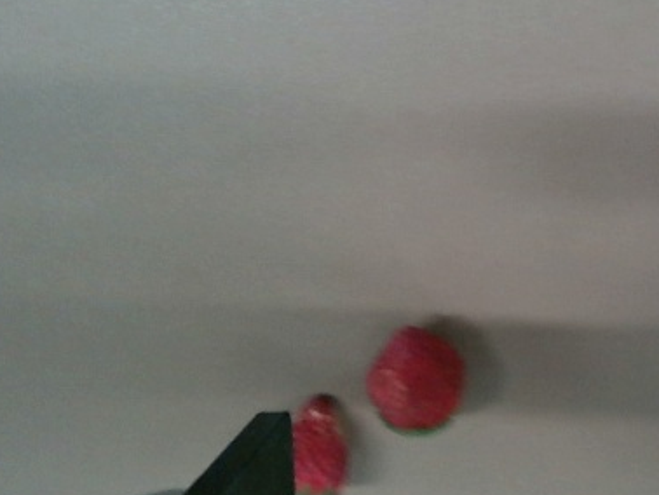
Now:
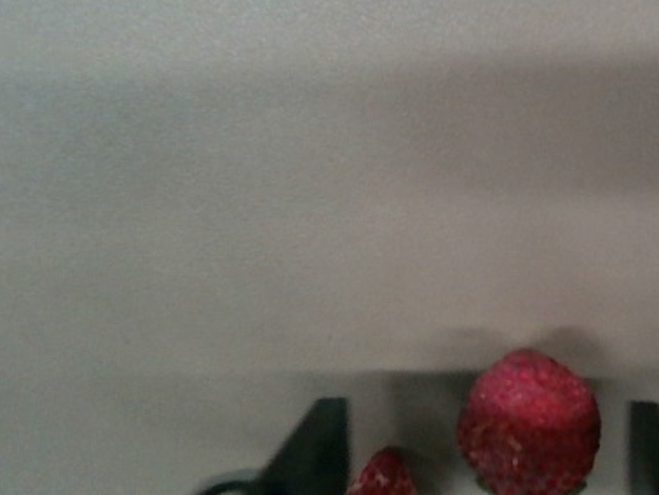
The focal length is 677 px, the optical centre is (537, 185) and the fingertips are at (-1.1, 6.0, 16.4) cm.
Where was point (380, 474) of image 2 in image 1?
[316, 412]
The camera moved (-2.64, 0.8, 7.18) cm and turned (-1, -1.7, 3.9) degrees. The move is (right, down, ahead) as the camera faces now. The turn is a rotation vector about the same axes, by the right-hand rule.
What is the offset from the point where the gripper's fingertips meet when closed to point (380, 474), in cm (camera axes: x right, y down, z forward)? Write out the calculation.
In image 1: (316, 412)
Lens distortion: small
Without the rotation = (316, 412) rotated by (1, 1.7, -3.9) degrees = (354, 411)
Parallax in y = 411 - 474 = -63 px
Pixels from centre = 411 - 185 = 226 px
Depth = (focal length * move down - pixels from centre * move ahead) / parallax = (677 * 0.8 - 226 * 7.18) / (-63) = (541.6 - 1622.68) / (-63) = -1081.08 / (-63) = 17.2 cm
Right of the camera = (x - centre x) * depth / focal length = (380 - 537) * 17.2 / 677 = -4.0 cm
Down from the camera = (y - centre y) * depth / focal length = (474 - 185) * 17.2 / 677 = 7.3 cm
From the fingertips = (right, down, depth) - fingertips = (-4.0, 7.3, 17.2) - (-1.1, 6.0, 16.4) = (-2.9, 1.3, 0.8) cm
If I closed now, would that point be between the fingertips? maybe
